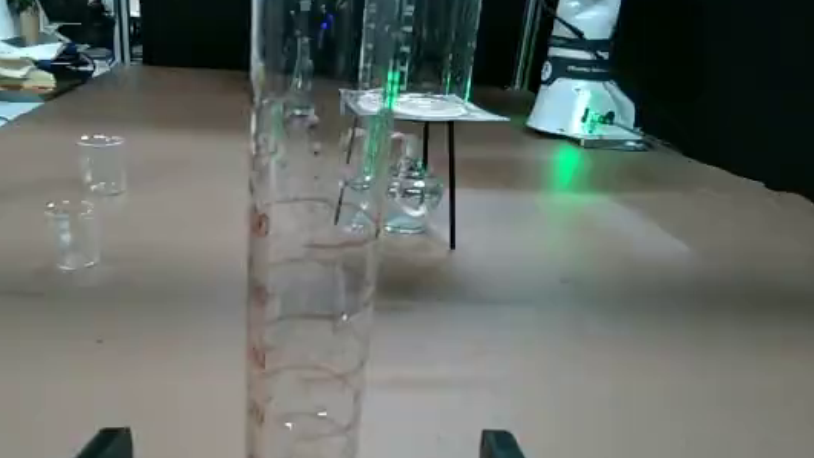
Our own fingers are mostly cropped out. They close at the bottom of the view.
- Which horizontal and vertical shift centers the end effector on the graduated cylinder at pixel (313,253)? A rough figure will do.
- The move is 0 inches to the right and 2 inches up.
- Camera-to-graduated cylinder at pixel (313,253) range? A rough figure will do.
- The camera is 6 inches from the graduated cylinder at pixel (313,253).
